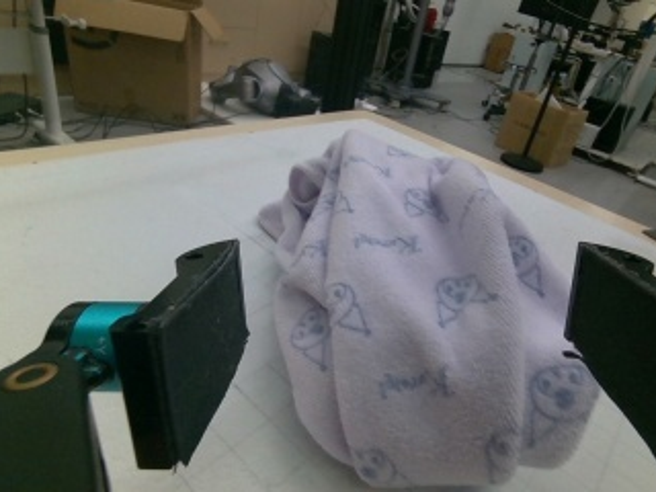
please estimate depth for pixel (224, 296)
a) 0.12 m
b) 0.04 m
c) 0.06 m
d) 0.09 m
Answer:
d)
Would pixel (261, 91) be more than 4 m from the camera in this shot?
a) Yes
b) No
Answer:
b)
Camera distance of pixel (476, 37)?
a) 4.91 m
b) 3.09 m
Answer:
a)
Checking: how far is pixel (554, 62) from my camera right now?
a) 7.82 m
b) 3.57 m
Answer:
b)
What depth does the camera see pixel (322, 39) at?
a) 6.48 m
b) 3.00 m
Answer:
b)
